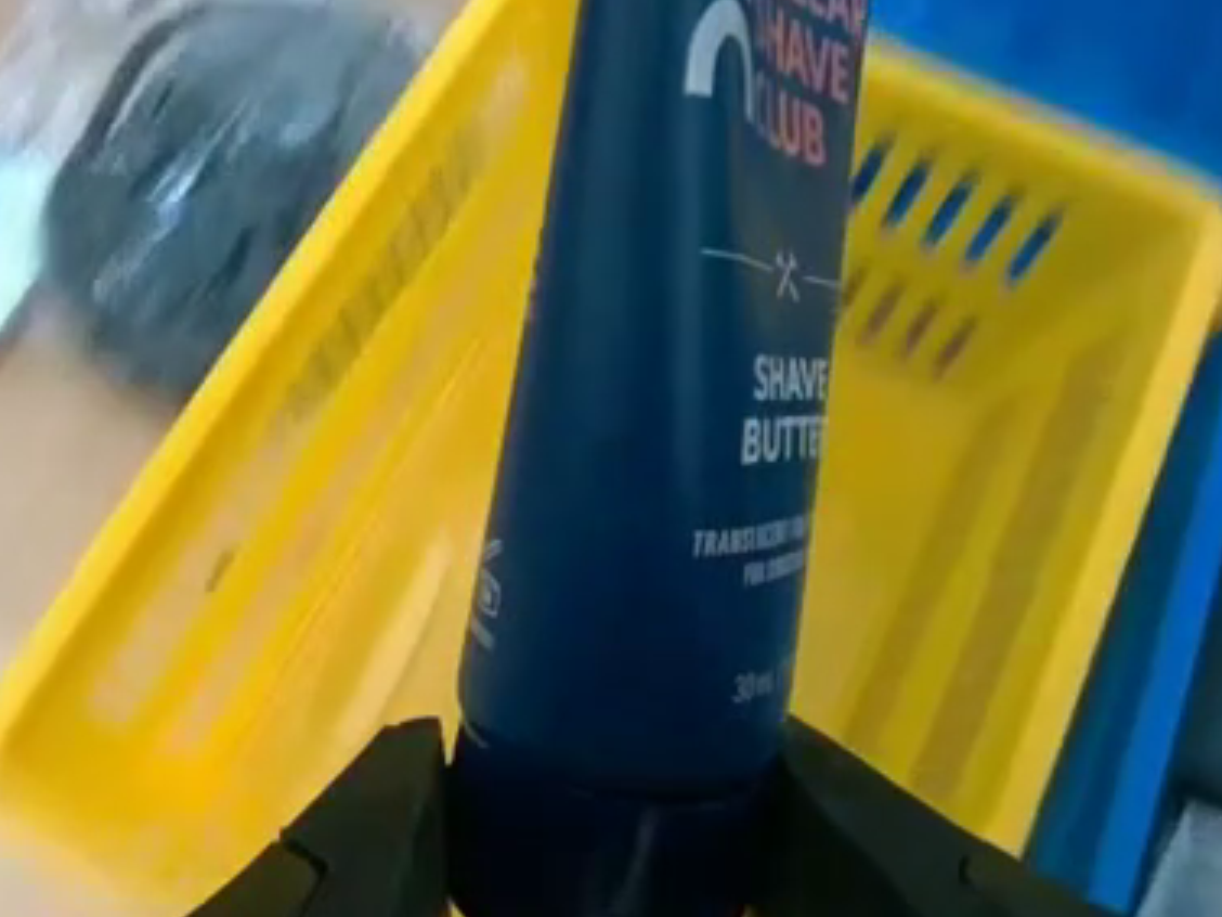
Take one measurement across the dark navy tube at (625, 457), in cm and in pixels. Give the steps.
Actual span ≈ 2.4 cm
Edges: (505, 440), (813, 484)
Apparent span = √((813 − 505)² + (484 − 440)²) = 311 px
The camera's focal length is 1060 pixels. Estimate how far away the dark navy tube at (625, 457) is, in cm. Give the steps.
Depth = focal length × actual span ÷ apparent span = 1060 × 2.4 ÷ 311 = 8.2 cm
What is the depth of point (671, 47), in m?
0.072
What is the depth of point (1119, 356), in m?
0.152
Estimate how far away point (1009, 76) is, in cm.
22.3
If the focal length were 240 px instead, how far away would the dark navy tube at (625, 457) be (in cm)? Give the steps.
Depth = focal length × actual span ÷ apparent span = 240 × 2.4 ÷ 311 = 1.9 cm
